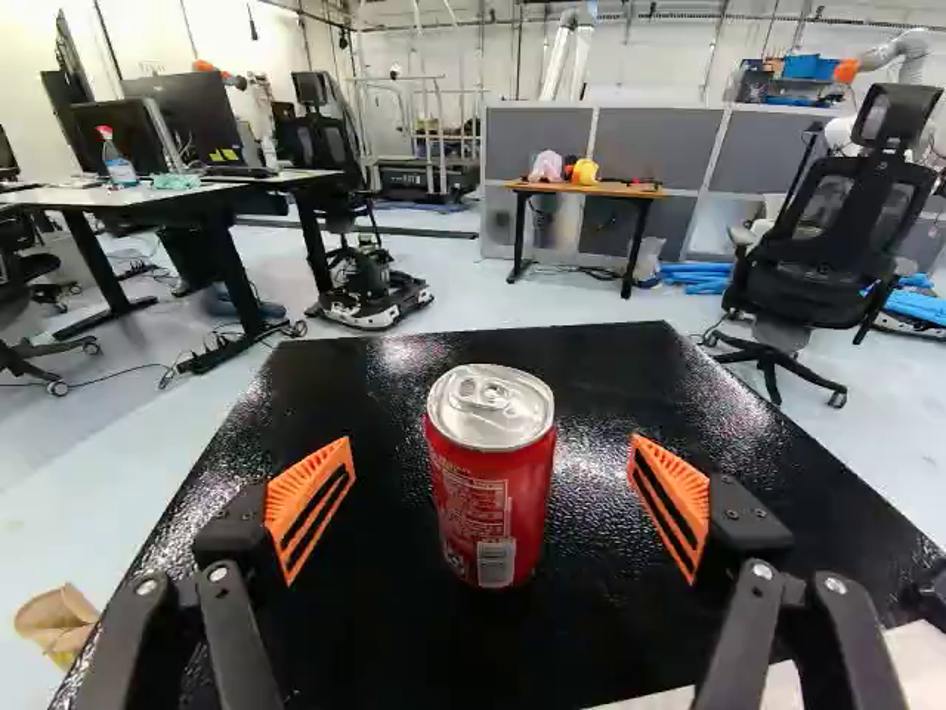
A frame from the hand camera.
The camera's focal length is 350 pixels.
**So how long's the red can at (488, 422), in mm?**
The estimate for the length of the red can at (488, 422) is 110 millimetres.

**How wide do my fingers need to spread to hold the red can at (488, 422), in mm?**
The width of the red can at (488, 422) is 49 millimetres.

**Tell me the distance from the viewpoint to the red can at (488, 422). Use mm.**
The red can at (488, 422) appears at a camera distance of 139 millimetres.

